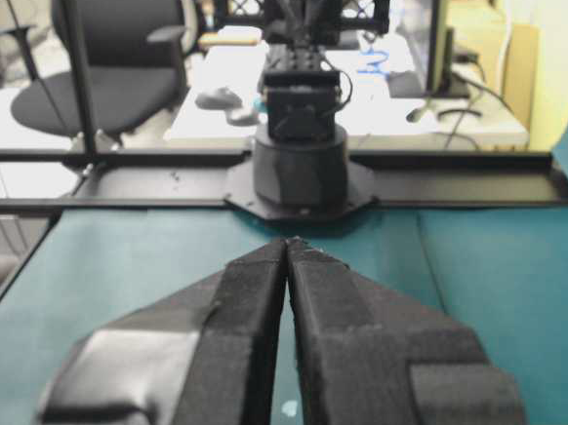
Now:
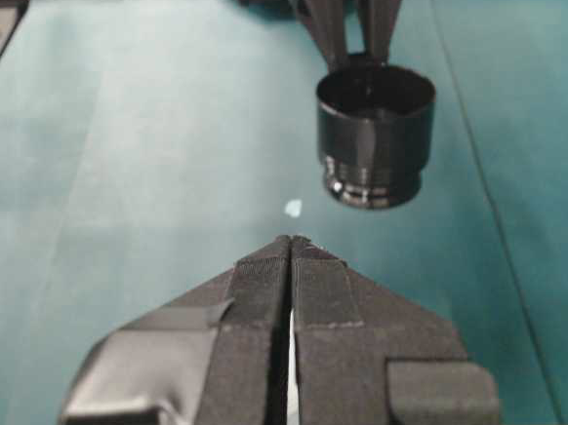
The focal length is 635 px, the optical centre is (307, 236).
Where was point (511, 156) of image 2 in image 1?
[499, 366]
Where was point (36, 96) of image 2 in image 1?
[60, 296]
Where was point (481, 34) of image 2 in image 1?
[467, 258]
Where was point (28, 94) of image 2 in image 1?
[53, 294]
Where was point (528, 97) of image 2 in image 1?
[512, 314]
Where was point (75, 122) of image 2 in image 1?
[94, 320]
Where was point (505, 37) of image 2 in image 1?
[488, 262]
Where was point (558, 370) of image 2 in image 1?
out of view
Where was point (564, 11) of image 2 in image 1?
[540, 242]
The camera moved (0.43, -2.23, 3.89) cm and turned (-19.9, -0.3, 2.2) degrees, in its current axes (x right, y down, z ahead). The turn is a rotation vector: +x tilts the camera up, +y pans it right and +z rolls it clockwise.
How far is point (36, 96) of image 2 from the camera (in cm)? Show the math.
Match in image 1: (60, 296)
Lens distortion: small
Without the rotation = (60, 296) rotated by (19.9, 0.3, -2.2) degrees = (56, 82)
Parallax in x = 56 - 36 = 20 px
Pixels from centre = 56 - 307 = -251 px
Depth = (focal length · move right - pixels from centre · move ahead) / parallax = (635 · 0.43 - (-251) · 3.89) / 20 = (273.05 - (-976.39)) / 20 = 1249.44 / 20 = 62.5 cm
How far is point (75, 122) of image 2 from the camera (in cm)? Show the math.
Match in image 1: (94, 320)
Lens distortion: small
Without the rotation = (94, 320) rotated by (19.9, 0.3, -2.2) degrees = (94, 105)
Parallax in x = 94 - 75 = 19 px
Pixels from centre = 94 - 307 = -213 px
Depth = (focal length · move right - pixels from centre · move ahead) / parallax = (635 · 0.43 - (-213) · 3.89) / 19 = (273.05 - (-828.57)) / 19 = 1101.62 / 19 = 58.0 cm
